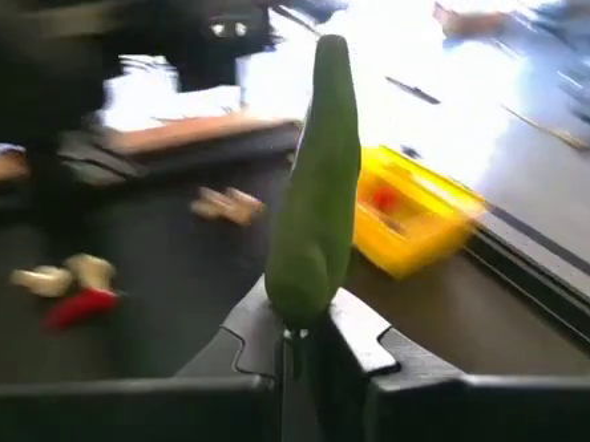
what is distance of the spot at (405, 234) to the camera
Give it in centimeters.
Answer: ~38.4 centimeters
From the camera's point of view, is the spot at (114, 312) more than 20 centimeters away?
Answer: Yep
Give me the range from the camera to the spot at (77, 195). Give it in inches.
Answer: ~18.7 inches
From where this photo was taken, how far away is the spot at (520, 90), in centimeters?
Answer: ~344.8 centimeters
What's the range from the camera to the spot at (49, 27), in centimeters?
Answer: ~15.1 centimeters
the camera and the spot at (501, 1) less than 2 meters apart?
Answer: Nope
